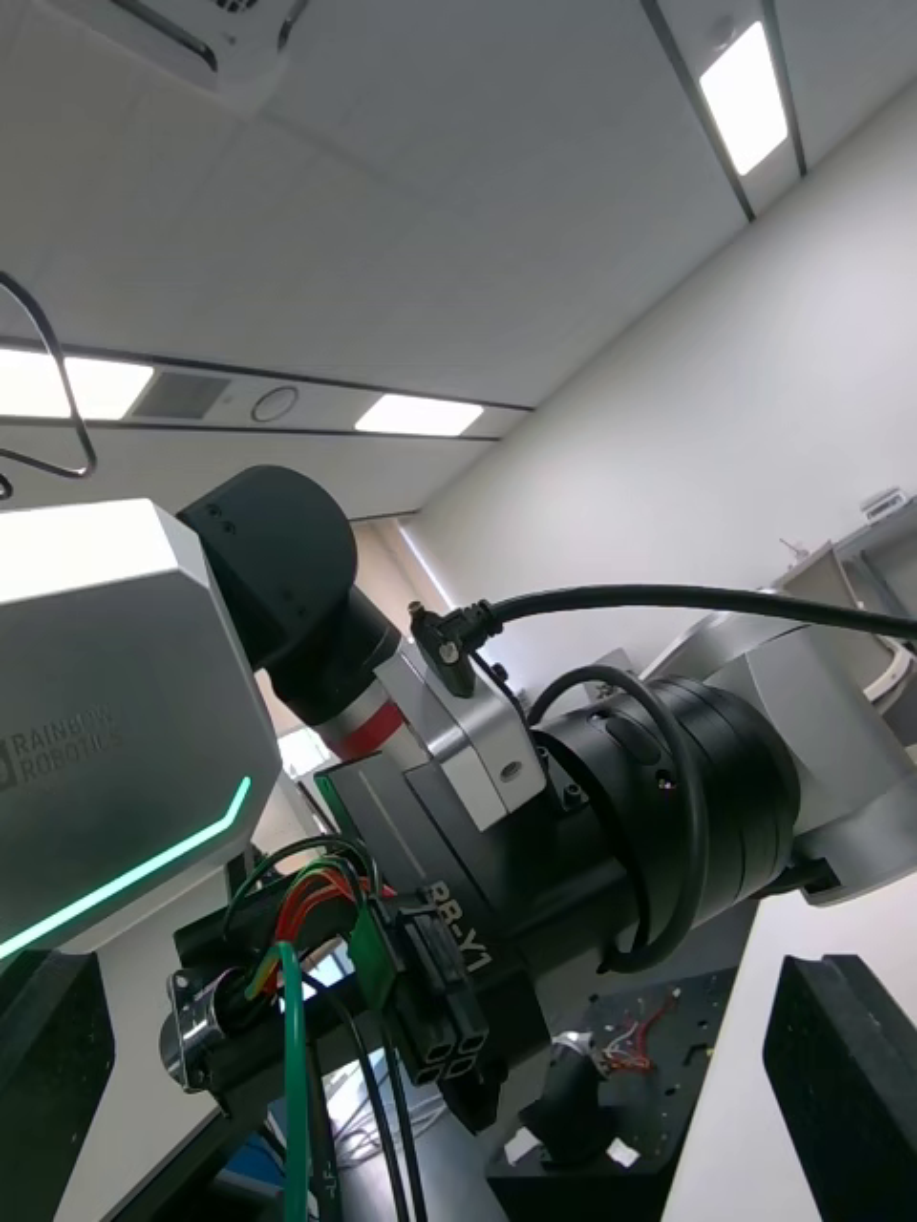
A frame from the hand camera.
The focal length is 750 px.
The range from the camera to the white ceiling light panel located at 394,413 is 416.2 cm.
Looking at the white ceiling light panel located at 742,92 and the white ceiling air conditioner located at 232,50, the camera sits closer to the white ceiling air conditioner.
